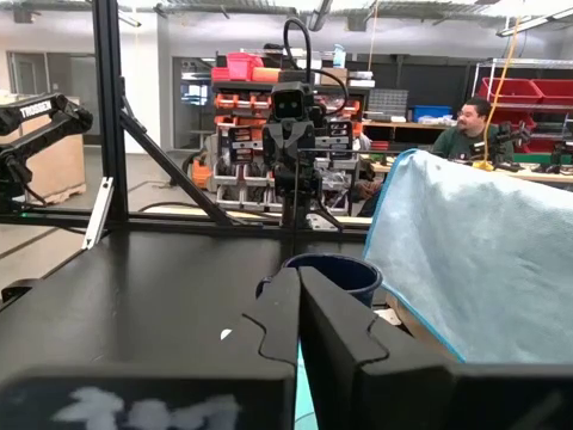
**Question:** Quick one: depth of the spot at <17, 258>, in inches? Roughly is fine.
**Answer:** It's 97 inches away.

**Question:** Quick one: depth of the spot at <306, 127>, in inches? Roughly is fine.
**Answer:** It's 22 inches away.

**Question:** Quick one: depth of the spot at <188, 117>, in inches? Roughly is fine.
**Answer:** It's 179 inches away.

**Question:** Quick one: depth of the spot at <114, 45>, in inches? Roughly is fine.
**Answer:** It's 26 inches away.

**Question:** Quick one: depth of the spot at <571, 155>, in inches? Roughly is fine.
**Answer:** It's 113 inches away.

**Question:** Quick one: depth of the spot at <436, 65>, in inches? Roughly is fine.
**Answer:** It's 164 inches away.

